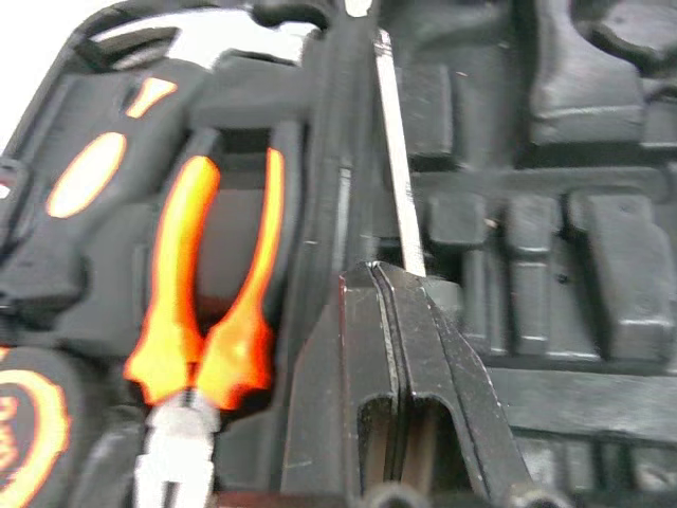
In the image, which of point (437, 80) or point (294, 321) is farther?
point (437, 80)

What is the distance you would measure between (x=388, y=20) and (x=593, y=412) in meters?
0.163

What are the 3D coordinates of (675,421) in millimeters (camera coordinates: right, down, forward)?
(90, 45, 110)

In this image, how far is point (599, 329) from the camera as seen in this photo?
113 millimetres

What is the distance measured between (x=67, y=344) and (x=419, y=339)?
0.120 metres

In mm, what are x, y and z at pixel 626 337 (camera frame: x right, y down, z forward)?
(76, 22, 108)

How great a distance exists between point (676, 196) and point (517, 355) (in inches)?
3.14

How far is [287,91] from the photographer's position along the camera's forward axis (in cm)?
16.0

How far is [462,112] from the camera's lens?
0.161 meters

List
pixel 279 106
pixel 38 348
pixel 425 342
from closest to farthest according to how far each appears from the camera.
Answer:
pixel 425 342
pixel 38 348
pixel 279 106

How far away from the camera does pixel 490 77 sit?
0.165 meters

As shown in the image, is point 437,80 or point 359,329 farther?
point 437,80

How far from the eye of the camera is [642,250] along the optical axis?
115 millimetres

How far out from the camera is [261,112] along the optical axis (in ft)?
0.525

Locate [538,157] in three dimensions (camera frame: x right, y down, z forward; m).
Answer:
(0.070, -0.034, 0.144)

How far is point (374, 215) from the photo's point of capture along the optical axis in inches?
5.27

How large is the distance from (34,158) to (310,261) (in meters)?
0.124

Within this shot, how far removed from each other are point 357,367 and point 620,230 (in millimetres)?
97

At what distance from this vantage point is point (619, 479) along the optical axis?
0.333ft

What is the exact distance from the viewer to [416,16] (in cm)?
18.0

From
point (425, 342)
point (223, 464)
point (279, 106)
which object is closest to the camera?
point (425, 342)

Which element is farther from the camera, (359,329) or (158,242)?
(158,242)

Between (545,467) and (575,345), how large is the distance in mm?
33
